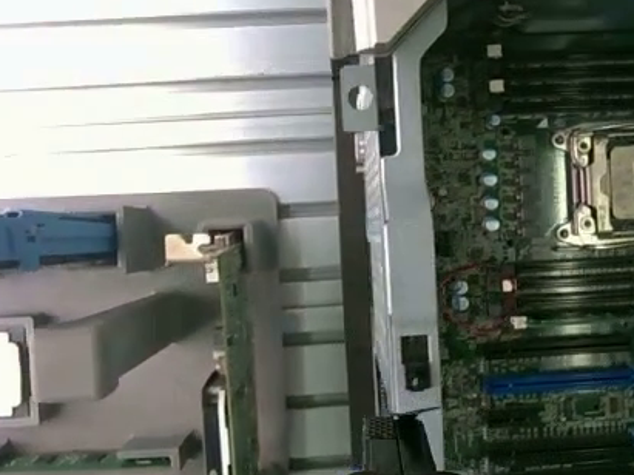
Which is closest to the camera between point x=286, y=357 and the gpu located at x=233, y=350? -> the gpu located at x=233, y=350
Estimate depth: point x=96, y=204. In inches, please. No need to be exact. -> 15 in
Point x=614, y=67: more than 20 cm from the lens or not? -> yes
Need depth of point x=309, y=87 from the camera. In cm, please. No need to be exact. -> 38 cm
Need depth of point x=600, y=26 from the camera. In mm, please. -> 346 mm
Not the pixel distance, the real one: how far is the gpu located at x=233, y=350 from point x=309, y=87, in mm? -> 170 mm
